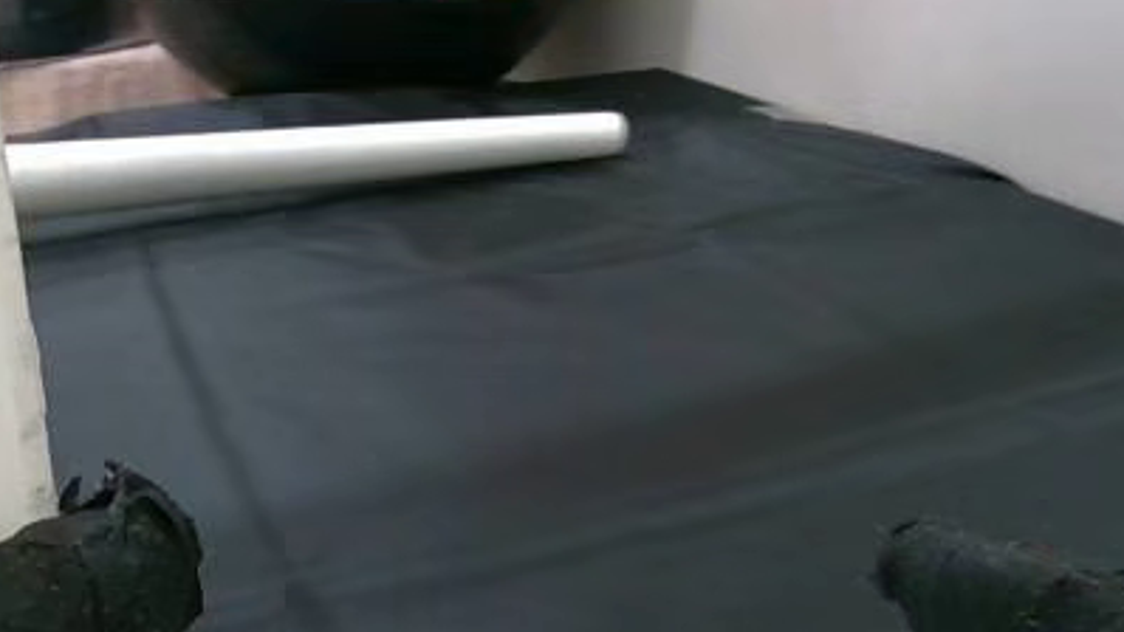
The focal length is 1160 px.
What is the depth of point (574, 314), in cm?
47.4
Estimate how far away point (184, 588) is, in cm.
9.6
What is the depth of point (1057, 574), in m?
0.084
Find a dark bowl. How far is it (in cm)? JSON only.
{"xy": [255, 29], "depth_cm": 82.2}
